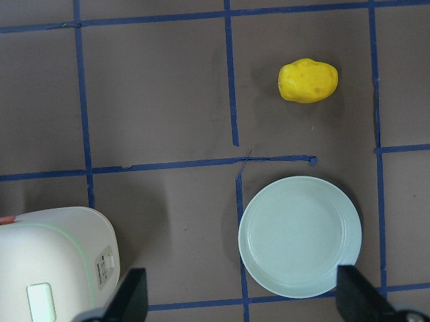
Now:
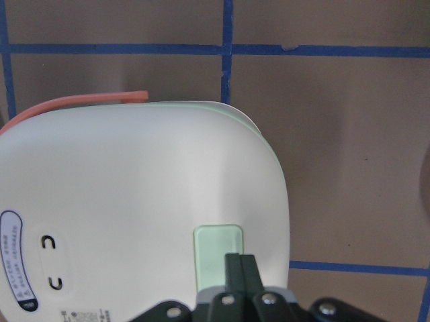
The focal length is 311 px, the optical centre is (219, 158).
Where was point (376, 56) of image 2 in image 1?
[178, 167]
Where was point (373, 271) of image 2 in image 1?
[206, 305]
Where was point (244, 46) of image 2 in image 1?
[99, 168]
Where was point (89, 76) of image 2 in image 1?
[1, 195]
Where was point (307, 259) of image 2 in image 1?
[160, 302]
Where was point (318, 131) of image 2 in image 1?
[152, 215]
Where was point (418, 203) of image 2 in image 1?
[224, 254]
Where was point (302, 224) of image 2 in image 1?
[153, 278]
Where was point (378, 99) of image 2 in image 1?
[185, 192]
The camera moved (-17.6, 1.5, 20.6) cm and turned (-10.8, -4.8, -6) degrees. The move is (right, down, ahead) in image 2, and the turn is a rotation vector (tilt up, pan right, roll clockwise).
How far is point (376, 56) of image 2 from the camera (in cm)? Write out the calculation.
In image 1: (178, 167)
Lens distortion: small
With the camera's turn undone = (178, 167) rotated by (10.8, 4.8, 6) degrees = (206, 105)
Disparity in x = 206 − 376 = -170 px
Pixels from centre = 206 − 219 = -13 px
Depth = (focal length × move right − pixels from centre × move ahead) / disparity = (311 × (-17.6) − (-13) × 20.6) / (-170) = (-5473.6 − (-267.8)) / (-170) = -5205.8 / (-170) = 30.6 cm
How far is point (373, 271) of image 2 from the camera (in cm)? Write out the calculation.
In image 1: (206, 305)
Lens distortion: small
With the camera's turn undone = (206, 305) rotated by (10.8, 4.8, 6) degrees = (221, 238)
Disparity in x = 221 − 373 = -152 px
Pixels from centre = 221 − 219 = 2 px
Depth = (focal length × move right − pixels from centre × move ahead) / disparity = (311 × (-17.6) − 2 × 20.6) / (-152) = (-5473.6 − 41.2) / (-152) = -5514.8 / (-152) = 36.3 cm
